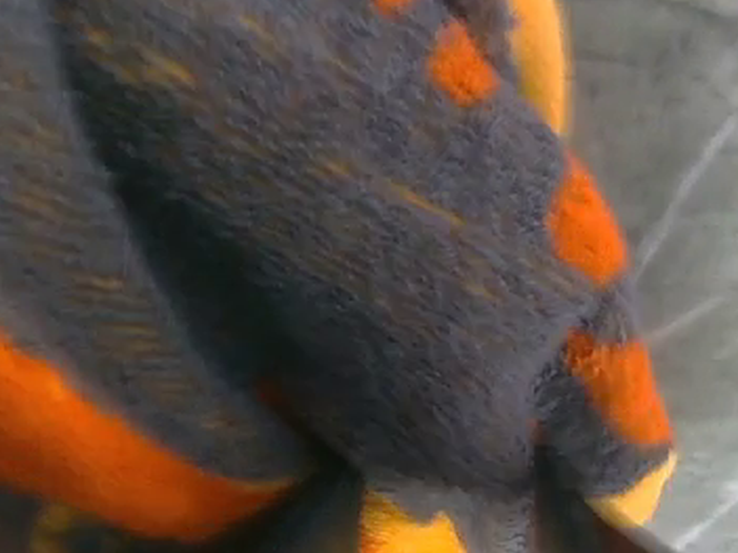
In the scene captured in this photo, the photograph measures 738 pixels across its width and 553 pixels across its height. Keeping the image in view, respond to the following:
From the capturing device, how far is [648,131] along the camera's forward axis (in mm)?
111

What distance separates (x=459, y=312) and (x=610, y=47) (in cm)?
3.9

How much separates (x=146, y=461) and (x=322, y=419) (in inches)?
0.98

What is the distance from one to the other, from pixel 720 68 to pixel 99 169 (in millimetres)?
78

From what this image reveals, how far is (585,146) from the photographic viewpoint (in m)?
0.114

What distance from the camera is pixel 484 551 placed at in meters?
0.141

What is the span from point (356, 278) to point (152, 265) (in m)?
0.026

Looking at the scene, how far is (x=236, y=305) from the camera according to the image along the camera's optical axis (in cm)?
11.3

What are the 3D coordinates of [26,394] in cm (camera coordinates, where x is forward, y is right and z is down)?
(11.0, -4.3, 1.5)

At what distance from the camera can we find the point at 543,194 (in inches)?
4.10

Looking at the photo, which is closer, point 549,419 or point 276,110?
point 276,110

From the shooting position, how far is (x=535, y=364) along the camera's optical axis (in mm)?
113

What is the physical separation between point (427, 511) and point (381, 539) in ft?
0.045

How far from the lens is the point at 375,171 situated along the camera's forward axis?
102 mm

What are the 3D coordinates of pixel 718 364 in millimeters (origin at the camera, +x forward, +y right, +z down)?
(133, 59, 15)

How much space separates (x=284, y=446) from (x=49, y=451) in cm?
3.2

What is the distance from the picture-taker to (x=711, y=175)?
0.114 m

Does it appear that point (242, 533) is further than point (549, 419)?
No

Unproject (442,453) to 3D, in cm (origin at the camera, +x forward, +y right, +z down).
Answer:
(11.9, 1.1, 2.6)

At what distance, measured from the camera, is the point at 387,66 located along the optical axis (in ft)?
0.321
